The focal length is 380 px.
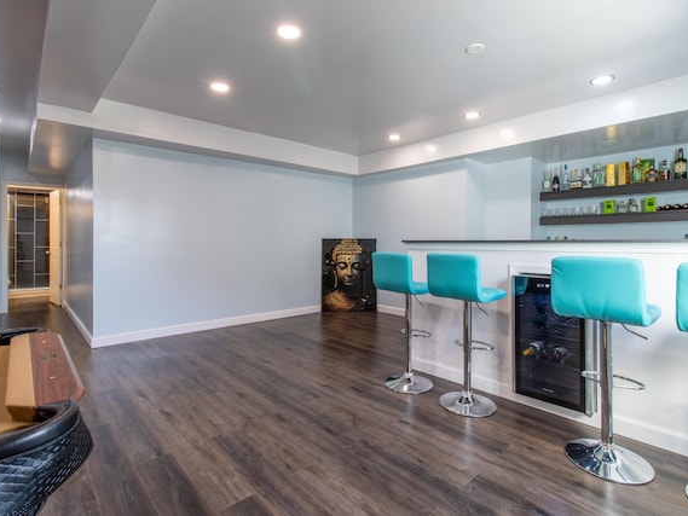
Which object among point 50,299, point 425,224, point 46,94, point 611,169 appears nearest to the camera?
point 46,94

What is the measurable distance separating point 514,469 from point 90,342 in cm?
459

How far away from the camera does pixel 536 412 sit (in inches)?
106

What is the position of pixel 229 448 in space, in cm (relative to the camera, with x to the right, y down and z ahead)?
(-68, 114, 228)

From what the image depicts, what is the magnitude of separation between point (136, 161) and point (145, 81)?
1359 mm

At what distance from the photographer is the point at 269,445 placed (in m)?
2.31

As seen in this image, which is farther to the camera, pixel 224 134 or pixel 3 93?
pixel 224 134

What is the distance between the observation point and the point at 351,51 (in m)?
2.99

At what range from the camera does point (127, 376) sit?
3469 millimetres

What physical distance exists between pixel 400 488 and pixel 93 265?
4.17m

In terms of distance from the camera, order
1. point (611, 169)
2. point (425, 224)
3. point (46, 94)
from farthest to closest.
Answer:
point (425, 224), point (611, 169), point (46, 94)

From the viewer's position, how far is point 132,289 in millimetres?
4654

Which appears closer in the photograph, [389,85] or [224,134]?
[389,85]

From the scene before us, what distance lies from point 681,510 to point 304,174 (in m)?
5.70

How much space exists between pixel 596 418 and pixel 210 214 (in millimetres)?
4768

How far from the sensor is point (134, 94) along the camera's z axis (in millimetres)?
3894

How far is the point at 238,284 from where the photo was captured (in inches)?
219

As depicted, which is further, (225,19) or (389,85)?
(389,85)

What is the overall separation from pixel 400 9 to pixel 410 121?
2288mm

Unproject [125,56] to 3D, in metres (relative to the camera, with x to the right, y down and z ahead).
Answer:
(-1.65, -1.53, 2.91)

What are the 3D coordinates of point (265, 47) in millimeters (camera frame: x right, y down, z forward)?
(-604, -1627, 2947)

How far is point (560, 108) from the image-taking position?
4.08m

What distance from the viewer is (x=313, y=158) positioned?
19.4 feet
